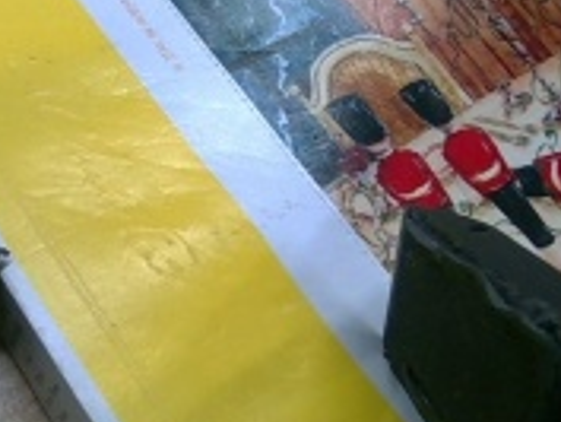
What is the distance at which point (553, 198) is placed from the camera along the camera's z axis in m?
0.144

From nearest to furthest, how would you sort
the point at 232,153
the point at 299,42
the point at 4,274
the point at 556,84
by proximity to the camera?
the point at 4,274, the point at 232,153, the point at 299,42, the point at 556,84

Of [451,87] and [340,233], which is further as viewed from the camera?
[451,87]

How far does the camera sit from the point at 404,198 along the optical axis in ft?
0.410

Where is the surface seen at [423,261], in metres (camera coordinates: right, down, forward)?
(0.018, 0.007, 0.096)

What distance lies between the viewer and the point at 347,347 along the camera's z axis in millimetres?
104

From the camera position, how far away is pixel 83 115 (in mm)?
102

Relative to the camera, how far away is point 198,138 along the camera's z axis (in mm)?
109

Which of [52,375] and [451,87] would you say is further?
[451,87]

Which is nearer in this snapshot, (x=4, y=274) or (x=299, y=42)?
(x=4, y=274)

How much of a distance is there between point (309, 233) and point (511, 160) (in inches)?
2.11

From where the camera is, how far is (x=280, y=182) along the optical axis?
11.3 centimetres

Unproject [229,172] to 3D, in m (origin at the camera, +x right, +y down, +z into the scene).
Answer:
(-0.008, -0.006, 0.109)

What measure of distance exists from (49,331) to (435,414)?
5.2 centimetres

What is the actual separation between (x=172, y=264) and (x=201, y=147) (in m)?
0.021

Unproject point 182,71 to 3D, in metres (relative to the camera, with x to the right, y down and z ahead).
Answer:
(-0.017, -0.023, 0.116)

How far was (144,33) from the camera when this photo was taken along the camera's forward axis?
4.60 inches

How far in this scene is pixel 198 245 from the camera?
10.0 centimetres

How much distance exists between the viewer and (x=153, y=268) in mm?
96

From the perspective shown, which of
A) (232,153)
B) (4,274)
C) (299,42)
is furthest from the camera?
(299,42)

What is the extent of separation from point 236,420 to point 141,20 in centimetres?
6.9
